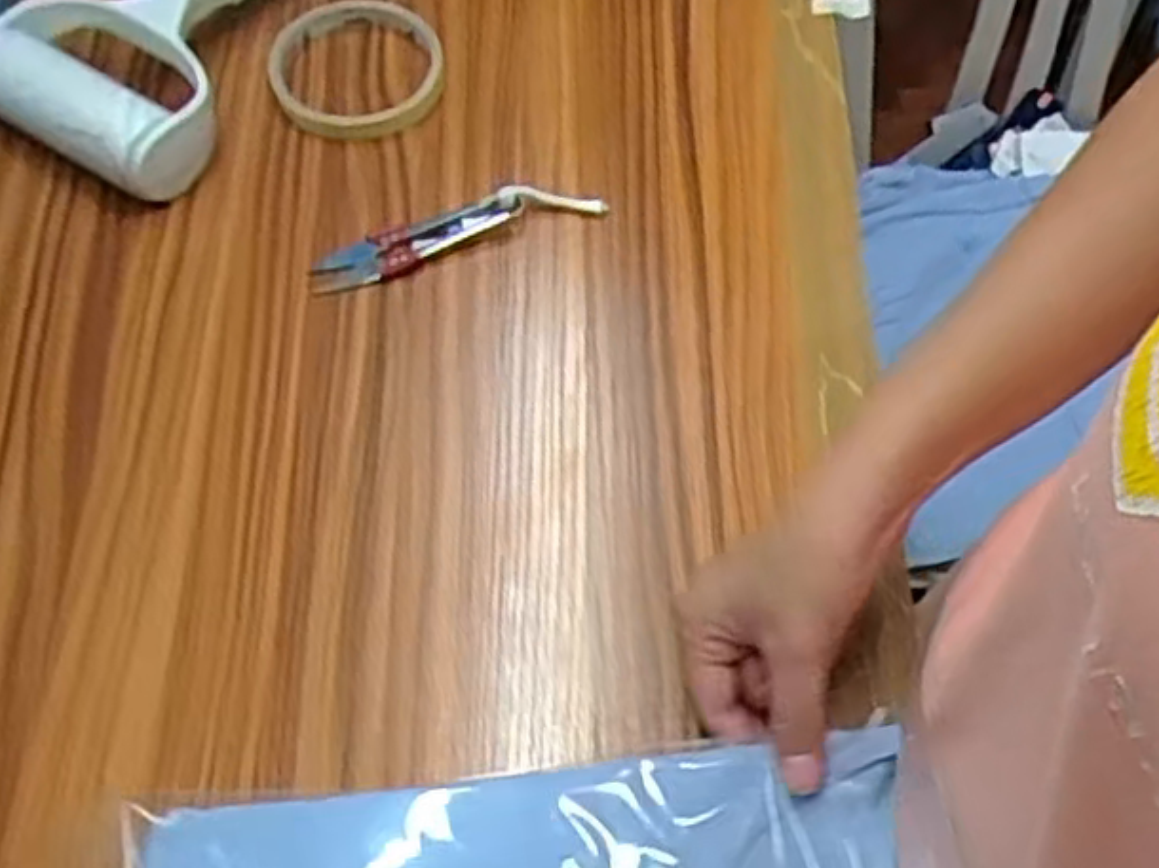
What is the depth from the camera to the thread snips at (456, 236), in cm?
55.1
